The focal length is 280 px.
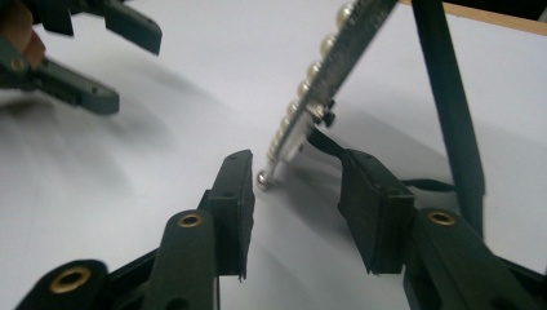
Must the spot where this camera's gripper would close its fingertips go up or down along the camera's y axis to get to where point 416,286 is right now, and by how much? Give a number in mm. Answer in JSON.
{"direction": "down", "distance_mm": 25}

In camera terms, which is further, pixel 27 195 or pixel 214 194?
pixel 27 195

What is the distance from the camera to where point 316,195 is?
168mm

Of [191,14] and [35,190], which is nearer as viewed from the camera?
[35,190]

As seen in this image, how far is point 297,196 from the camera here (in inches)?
6.63

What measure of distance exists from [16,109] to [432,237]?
1.057 feet

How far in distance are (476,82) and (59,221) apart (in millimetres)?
328

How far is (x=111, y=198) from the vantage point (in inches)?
6.87

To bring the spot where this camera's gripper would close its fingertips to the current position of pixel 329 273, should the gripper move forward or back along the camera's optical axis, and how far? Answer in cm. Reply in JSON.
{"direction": "forward", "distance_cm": 2.4}

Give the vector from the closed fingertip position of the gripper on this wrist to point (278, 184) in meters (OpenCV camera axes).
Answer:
(-0.006, 0.012, 0.063)

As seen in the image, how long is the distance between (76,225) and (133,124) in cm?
8.9

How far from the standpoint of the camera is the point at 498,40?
28.9 cm

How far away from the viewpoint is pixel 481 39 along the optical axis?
0.292m

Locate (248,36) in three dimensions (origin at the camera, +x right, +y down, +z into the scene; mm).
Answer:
(-28, -136, 323)

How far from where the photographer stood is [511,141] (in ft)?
0.627

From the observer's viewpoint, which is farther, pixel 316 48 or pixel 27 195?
pixel 316 48

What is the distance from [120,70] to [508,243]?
0.336m

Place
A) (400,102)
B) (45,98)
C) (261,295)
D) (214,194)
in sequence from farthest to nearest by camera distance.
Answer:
(45,98), (400,102), (261,295), (214,194)

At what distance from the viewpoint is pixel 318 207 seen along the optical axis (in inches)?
6.40

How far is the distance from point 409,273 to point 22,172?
0.793 feet

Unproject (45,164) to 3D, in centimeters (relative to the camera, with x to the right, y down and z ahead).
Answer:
(-16.1, 0.7, 19.7)

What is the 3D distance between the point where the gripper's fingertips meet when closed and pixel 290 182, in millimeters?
64

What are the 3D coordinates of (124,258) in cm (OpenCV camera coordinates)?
(-7.8, 5.5, 14.7)

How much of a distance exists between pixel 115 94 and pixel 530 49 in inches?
14.50

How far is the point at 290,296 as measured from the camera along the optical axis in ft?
0.427

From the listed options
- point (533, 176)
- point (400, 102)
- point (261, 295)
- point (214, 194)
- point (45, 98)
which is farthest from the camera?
point (45, 98)

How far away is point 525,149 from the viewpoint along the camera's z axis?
7.31 inches
